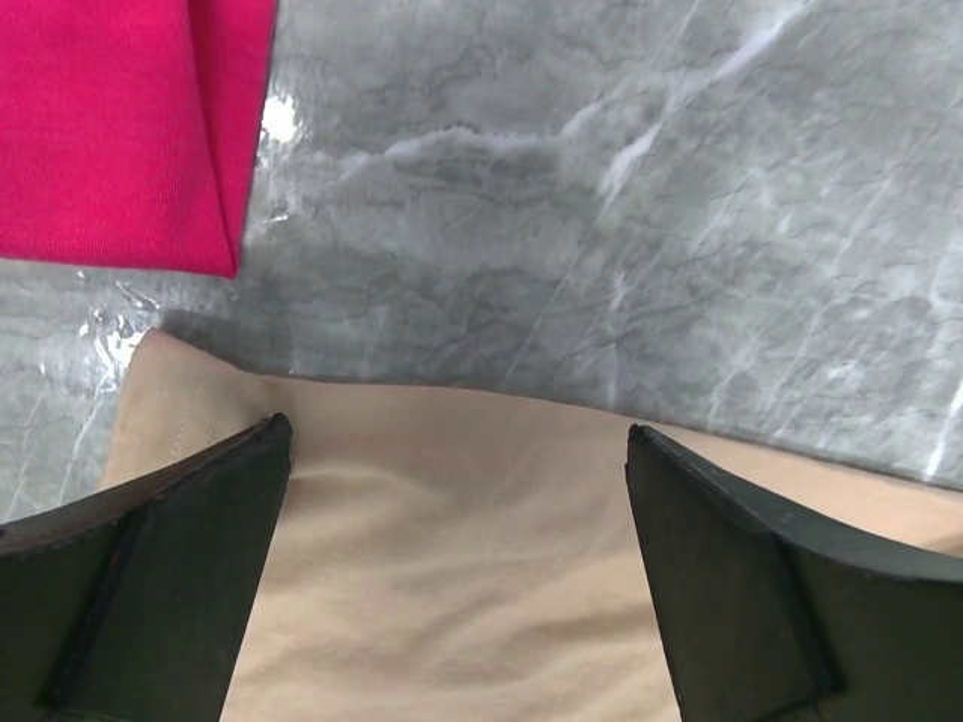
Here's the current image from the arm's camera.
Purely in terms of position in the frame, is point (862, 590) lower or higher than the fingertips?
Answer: lower
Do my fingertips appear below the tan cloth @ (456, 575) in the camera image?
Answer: no
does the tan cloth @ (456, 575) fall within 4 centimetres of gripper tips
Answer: no
